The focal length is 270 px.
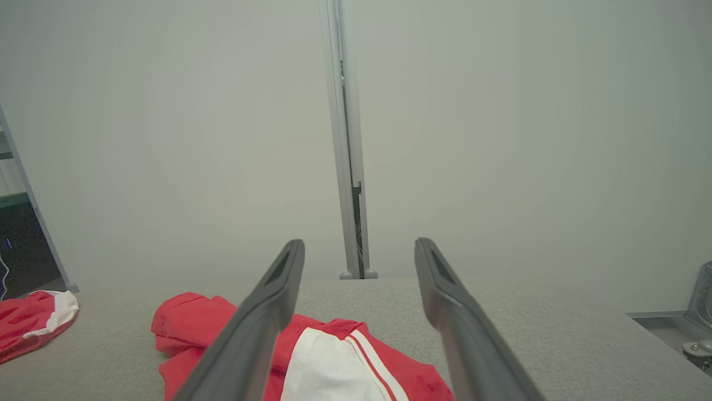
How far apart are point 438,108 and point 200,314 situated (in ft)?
2.140

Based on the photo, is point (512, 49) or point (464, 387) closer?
point (464, 387)

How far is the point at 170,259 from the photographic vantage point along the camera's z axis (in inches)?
33.37

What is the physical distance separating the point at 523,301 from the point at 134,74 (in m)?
1.013

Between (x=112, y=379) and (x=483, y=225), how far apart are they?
31.01 inches

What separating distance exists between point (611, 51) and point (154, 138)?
1160 millimetres

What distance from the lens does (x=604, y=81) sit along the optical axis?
0.615 metres

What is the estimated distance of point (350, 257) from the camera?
2.655 ft

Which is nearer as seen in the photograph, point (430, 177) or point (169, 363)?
point (169, 363)

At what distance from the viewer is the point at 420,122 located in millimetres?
686

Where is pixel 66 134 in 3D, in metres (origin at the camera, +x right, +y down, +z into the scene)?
(-0.839, -0.258, 0.754)

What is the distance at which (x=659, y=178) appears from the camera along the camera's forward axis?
0.662 metres

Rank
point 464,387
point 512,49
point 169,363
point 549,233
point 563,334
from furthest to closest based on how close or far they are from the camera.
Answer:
point 549,233, point 512,49, point 563,334, point 169,363, point 464,387

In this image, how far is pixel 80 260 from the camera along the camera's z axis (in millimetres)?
876

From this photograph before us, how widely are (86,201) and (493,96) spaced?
1.190 meters

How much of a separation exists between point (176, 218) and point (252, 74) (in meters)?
0.468

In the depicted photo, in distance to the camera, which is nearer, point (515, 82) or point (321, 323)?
point (321, 323)

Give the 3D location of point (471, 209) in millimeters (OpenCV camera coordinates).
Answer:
(309, -38, 737)

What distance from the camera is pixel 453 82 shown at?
652 mm

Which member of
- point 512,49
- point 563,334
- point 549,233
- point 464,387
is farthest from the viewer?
point 549,233

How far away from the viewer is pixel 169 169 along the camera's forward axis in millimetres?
763

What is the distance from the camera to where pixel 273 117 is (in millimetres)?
704

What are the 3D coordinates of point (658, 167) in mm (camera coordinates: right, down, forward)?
(761, -140, 654)
